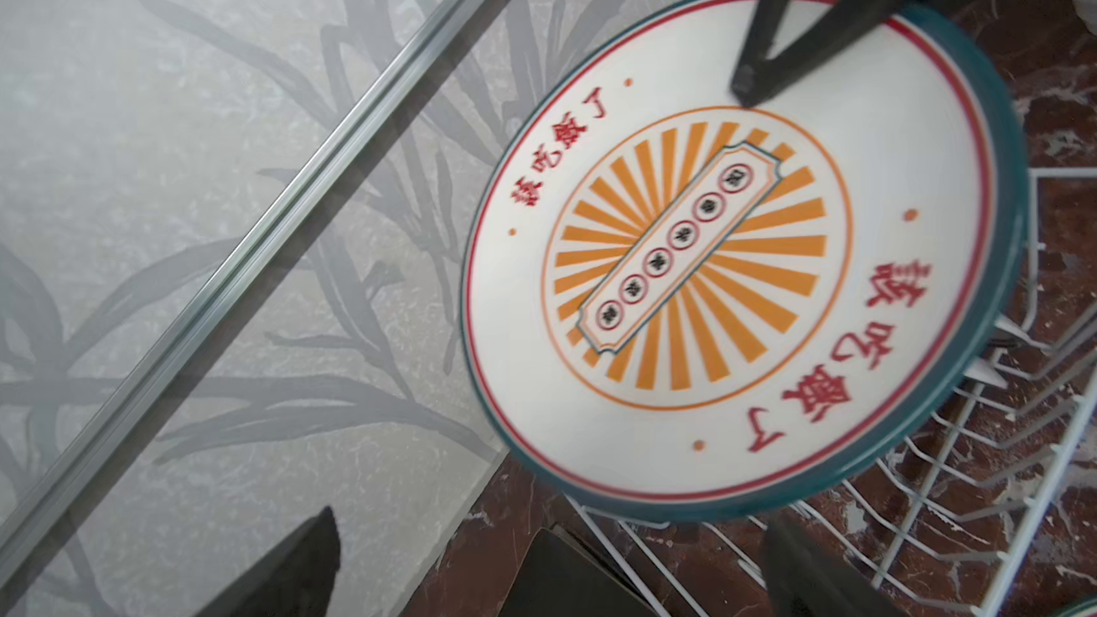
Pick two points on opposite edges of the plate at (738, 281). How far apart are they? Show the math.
Actual size ≈ 19.6 cm
Edge pixels: (475, 218), (1006, 295)
Size in the image = √((1006 − 475)² + (295 − 218)²) = 537 px
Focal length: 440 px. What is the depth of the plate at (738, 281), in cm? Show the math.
Depth = focal length × actual size ÷ size in the image = 440 × 19.6 ÷ 537 = 16.1 cm
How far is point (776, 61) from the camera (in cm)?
16.4
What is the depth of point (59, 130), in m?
0.375
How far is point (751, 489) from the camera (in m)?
0.120
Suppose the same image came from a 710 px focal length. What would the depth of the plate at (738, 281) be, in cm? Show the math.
Depth = focal length × actual size ÷ size in the image = 710 × 19.6 ÷ 537 = 25.9 cm
